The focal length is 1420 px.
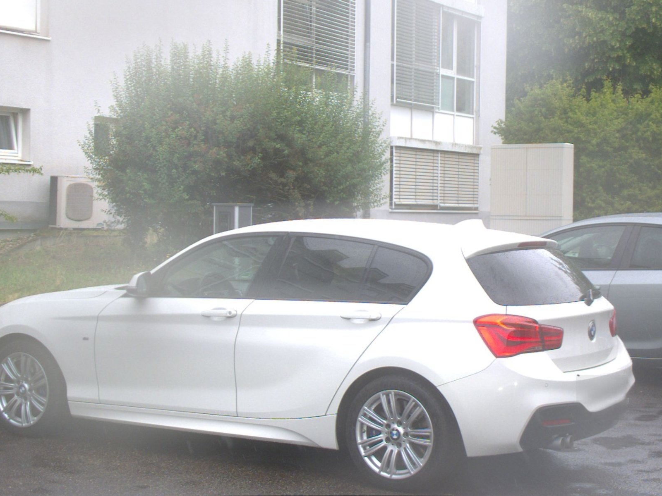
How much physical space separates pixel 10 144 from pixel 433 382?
1293 centimetres

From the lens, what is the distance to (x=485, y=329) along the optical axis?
7.41 m

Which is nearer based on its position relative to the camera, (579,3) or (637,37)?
(637,37)

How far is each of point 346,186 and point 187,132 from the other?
2.01 meters

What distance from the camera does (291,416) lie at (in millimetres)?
7872

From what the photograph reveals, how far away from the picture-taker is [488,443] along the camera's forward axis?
23.9ft

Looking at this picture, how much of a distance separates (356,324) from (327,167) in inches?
324

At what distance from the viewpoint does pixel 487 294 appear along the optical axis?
7.48 metres

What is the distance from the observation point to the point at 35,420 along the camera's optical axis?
29.1 ft

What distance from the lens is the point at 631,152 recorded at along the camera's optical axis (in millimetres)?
27146

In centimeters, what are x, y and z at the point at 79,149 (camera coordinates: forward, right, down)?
(1971, -351, -136)

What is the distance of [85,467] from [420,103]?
21.6m

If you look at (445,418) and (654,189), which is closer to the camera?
(445,418)

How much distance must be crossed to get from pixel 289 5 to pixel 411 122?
5.25m

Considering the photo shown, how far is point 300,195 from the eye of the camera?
617 inches

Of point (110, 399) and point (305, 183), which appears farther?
point (305, 183)

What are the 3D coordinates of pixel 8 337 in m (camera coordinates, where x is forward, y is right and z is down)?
(8.92, -2.03, 0.56)

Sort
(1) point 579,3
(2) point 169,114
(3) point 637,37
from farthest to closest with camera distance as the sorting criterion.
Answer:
(1) point 579,3, (3) point 637,37, (2) point 169,114

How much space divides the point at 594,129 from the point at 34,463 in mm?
19526

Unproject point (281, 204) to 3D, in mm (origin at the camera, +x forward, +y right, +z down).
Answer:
(16100, -557, -492)

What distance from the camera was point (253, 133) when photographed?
606 inches

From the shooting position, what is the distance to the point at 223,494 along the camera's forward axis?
8.00 m

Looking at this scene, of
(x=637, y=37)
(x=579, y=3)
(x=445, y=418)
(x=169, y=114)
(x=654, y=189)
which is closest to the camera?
(x=445, y=418)
